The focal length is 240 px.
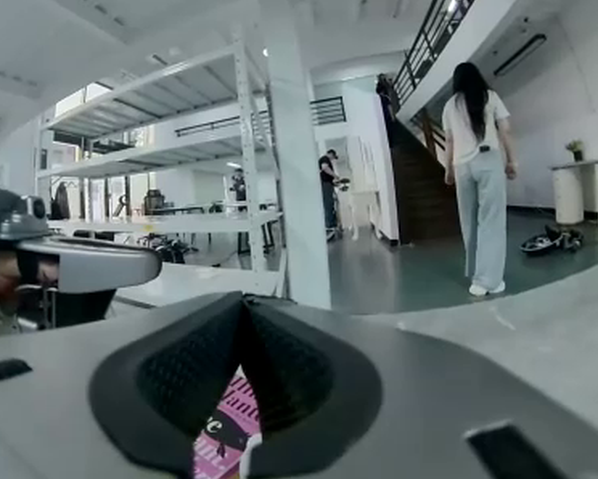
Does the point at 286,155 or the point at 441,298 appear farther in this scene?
the point at 441,298

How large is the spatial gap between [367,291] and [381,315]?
443 mm

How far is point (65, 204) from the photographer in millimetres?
3775

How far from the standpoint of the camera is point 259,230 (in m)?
1.040

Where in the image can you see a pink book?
(227,444)

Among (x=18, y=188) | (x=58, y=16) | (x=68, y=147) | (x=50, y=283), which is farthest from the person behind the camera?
(x=68, y=147)

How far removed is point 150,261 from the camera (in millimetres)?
175

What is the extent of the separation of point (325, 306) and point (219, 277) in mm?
690

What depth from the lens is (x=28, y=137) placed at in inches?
106.69

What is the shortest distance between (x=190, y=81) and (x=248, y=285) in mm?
1292

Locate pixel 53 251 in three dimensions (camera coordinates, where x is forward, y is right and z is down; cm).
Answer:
(12.6, -17.4, 2.2)

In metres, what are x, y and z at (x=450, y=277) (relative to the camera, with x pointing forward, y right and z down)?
(2.117, 1.326, 0.378)

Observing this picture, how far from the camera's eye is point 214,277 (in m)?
1.572

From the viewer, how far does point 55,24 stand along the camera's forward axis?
88.6 centimetres

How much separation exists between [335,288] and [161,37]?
9.083 feet

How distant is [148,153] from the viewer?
1087 millimetres

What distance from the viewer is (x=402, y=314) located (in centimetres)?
168.3
